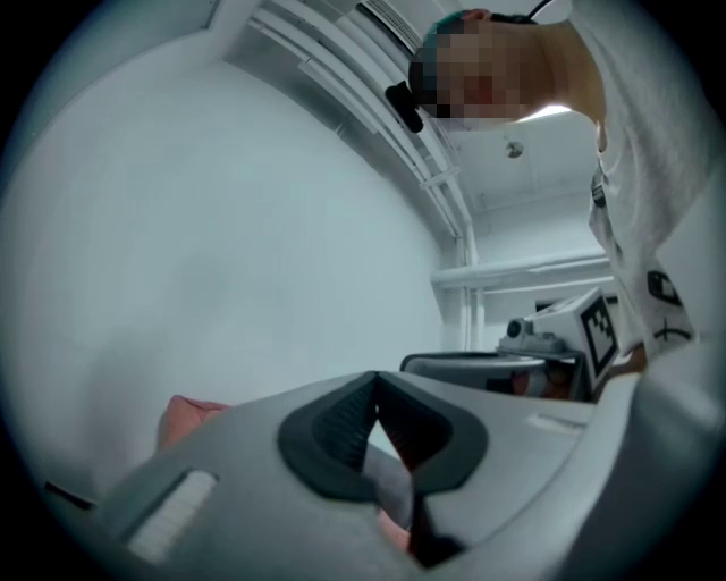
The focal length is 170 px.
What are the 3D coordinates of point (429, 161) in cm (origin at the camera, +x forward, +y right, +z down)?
(129.0, 55.1, -117.5)

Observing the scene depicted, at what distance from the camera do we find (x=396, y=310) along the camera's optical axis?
1.330 m

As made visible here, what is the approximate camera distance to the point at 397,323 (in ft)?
4.362

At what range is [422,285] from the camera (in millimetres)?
1691

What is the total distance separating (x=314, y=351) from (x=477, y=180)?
2.471 metres

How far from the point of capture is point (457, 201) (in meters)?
1.523

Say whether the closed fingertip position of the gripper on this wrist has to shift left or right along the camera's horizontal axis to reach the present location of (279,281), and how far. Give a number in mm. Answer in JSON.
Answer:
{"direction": "left", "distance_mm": 410}

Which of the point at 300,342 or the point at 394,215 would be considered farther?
the point at 394,215

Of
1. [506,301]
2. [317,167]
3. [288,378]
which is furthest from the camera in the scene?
[506,301]

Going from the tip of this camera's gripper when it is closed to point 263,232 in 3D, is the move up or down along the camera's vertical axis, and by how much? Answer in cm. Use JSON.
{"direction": "up", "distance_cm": 31.4}

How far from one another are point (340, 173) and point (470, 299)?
5.873 ft

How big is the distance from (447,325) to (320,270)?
1.790 metres

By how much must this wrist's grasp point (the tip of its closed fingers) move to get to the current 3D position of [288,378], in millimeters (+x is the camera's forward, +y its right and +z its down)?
(584, -378, 355)

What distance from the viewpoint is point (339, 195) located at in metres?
1.000

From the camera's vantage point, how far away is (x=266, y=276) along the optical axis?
2.204 feet

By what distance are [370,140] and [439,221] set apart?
144.3 cm

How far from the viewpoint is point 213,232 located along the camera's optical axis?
510 mm

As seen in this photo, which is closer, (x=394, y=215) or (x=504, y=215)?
(x=394, y=215)

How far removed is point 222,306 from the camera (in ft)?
1.745

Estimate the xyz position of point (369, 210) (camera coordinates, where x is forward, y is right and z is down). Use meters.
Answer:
(1.190, 0.003, -0.591)

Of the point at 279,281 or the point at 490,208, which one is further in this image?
the point at 490,208

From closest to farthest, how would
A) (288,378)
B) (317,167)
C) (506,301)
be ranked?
1. (288,378)
2. (317,167)
3. (506,301)

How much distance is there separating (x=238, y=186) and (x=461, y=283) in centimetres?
200.3

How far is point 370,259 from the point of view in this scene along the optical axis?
3.803 feet

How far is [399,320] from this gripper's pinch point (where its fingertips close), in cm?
128.3

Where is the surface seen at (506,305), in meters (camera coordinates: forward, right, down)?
(1.615, 1.552, 0.176)

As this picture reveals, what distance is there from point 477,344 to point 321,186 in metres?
1.951
